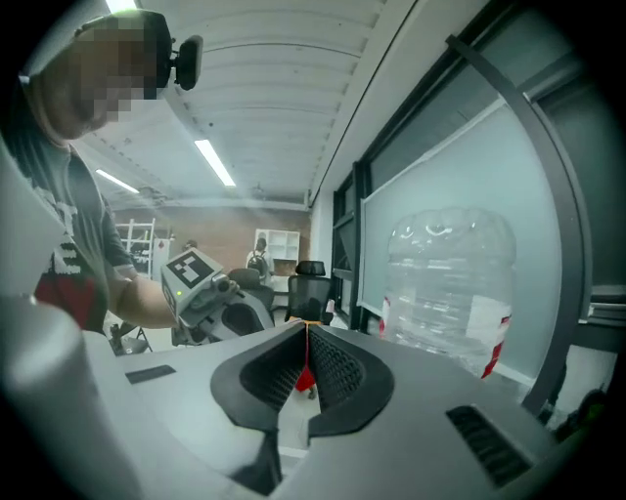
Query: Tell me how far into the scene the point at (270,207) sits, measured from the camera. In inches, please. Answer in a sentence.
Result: From the viewpoint of this photo, the point at (270,207) is 126.7 in away.
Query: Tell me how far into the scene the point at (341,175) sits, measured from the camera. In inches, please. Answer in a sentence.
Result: From the viewpoint of this photo, the point at (341,175) is 79.1 in away.
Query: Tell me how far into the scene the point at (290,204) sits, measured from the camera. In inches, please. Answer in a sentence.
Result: From the viewpoint of this photo, the point at (290,204) is 120.2 in away.
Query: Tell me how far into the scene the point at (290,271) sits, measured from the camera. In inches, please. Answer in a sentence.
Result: From the viewpoint of this photo, the point at (290,271) is 129.3 in away.
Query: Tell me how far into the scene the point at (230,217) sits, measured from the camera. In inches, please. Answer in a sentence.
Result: From the viewpoint of this photo, the point at (230,217) is 122.9 in away.
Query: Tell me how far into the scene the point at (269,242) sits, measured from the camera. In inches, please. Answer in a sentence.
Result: From the viewpoint of this photo, the point at (269,242) is 124.3 in away.
